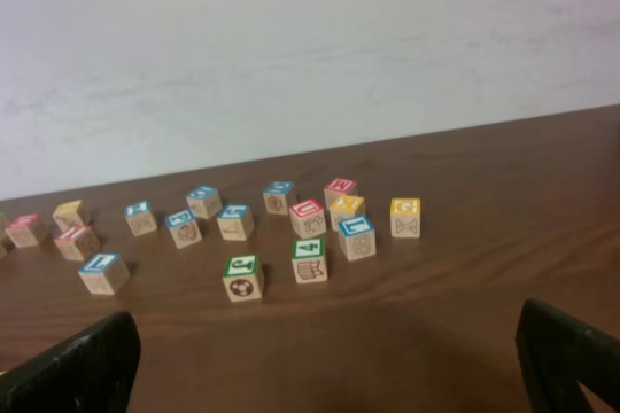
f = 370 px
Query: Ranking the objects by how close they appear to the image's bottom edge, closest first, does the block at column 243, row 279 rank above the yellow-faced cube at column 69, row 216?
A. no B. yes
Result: B.
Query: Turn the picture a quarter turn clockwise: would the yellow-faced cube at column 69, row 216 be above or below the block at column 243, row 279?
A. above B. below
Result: A.
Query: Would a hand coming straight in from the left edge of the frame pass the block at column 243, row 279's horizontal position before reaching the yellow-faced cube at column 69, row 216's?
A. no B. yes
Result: A.
